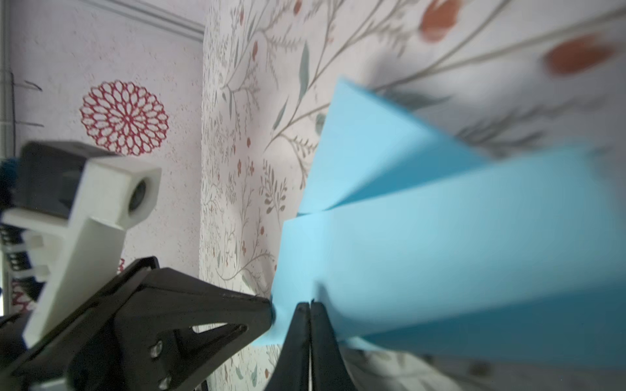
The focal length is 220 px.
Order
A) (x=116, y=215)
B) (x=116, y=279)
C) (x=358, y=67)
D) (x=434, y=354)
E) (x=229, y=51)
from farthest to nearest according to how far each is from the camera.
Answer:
(x=229, y=51)
(x=116, y=279)
(x=116, y=215)
(x=358, y=67)
(x=434, y=354)

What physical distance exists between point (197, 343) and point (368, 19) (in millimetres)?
197

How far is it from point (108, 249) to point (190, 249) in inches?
22.37

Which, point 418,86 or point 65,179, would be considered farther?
point 65,179

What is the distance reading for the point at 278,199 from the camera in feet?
0.478

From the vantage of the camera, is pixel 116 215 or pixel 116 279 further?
pixel 116 279

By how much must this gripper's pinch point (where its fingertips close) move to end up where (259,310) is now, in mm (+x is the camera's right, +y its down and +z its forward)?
(-32, 21, 44)

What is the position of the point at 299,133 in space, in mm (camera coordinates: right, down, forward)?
(-7, -30, 123)

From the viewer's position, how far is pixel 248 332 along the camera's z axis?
5.51 inches

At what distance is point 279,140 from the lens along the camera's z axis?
0.477ft

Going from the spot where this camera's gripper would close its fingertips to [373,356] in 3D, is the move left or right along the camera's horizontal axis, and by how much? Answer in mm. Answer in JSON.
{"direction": "right", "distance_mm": 22}

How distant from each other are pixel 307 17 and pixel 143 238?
668mm

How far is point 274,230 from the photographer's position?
5.99 inches

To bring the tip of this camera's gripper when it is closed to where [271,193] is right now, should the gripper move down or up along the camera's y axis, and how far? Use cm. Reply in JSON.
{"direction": "up", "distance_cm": 4.8}

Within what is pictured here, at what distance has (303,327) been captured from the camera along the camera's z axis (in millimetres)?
76

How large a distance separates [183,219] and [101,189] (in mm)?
585

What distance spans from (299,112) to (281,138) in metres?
0.026

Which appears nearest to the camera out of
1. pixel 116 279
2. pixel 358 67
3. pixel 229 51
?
pixel 358 67

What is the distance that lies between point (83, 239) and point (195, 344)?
0.092m

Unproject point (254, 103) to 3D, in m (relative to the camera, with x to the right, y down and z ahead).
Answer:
(-0.050, -0.071, 0.192)

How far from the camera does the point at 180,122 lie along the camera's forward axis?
0.603 m

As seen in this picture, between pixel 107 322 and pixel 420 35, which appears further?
pixel 107 322

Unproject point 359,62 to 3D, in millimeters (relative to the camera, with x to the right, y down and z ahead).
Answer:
(18, -45, 83)

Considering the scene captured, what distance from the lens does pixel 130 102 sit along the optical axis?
1.785ft

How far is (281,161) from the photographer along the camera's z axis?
0.143 meters

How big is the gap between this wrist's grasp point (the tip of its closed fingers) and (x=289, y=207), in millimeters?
57

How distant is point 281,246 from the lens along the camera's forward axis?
12.5 cm
